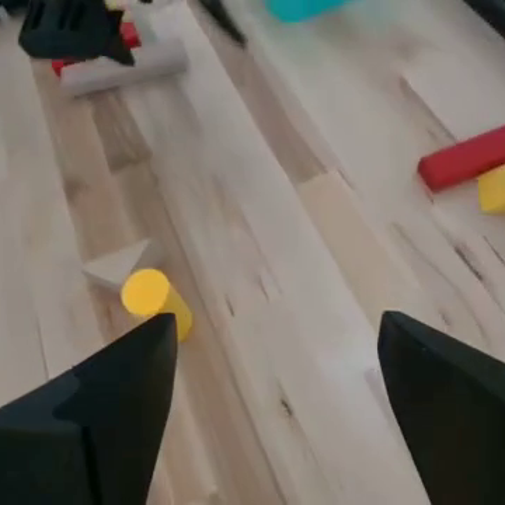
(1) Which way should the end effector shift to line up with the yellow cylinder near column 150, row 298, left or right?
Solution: Relative to the gripper, the yellow cylinder near column 150, row 298 is on the left.
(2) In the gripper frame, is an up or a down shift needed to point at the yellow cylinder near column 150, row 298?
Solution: In the end effector's frame, pointing straight at the yellow cylinder near column 150, row 298 requires the gripper to move down.
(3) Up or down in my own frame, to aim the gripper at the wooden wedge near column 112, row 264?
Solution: In the gripper frame, pointing straight at the wooden wedge near column 112, row 264 requires the gripper to move down.
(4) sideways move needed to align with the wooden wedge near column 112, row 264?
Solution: The left/right displacement of the wooden wedge near column 112, row 264 relative to the tool tip is 9.8 cm to the left.
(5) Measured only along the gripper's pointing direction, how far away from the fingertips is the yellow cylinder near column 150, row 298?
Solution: Along the gripper's pointing direction, the yellow cylinder near column 150, row 298 lies ahead of the fingertips by 14.9 cm.
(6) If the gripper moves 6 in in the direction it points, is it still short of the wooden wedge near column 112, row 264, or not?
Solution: yes
